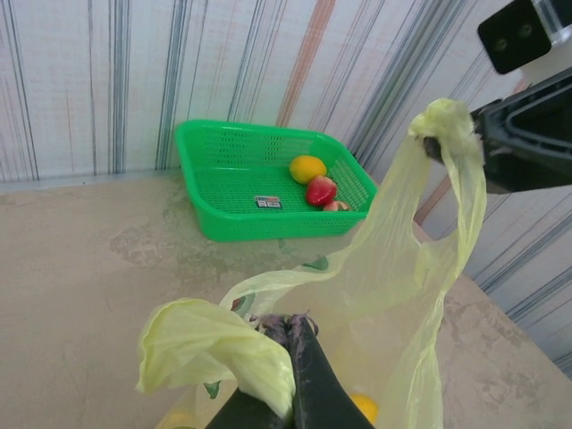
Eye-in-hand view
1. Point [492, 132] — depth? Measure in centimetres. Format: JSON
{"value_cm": 18.1}
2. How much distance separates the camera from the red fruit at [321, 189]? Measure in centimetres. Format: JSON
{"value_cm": 72.5}
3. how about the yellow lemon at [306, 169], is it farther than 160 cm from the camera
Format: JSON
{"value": false}
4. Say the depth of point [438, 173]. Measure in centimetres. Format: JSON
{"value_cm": 84.3}
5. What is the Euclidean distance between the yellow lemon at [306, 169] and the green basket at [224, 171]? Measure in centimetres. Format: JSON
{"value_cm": 17.4}
